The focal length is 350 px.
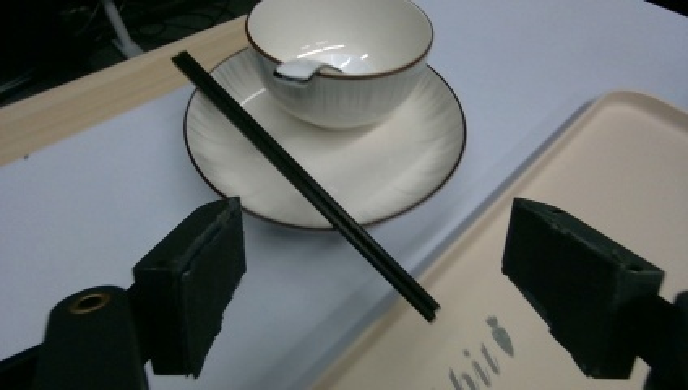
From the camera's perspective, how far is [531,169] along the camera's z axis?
0.781 feet

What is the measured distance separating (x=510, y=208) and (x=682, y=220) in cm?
11.6

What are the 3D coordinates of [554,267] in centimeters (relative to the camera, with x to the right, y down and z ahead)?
(4.7, 1.6, 7.8)

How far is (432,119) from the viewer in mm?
254

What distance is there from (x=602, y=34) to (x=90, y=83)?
1.665 feet

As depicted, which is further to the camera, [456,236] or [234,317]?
[456,236]

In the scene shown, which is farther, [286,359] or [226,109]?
[226,109]

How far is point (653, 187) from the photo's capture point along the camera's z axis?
0.813ft

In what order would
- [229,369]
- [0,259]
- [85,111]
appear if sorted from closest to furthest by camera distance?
[229,369] < [0,259] < [85,111]

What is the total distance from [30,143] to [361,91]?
254mm

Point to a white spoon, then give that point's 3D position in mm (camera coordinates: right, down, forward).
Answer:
(304, 72), at (-18, -57, 163)

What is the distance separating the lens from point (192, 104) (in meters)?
0.23

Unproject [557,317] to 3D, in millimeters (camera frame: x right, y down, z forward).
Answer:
(48, 27, 78)

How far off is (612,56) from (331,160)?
31.5 centimetres

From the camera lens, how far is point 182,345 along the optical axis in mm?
66

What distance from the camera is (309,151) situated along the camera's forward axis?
0.24 metres

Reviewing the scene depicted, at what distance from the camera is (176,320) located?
0.07m

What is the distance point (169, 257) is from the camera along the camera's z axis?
6.6 cm
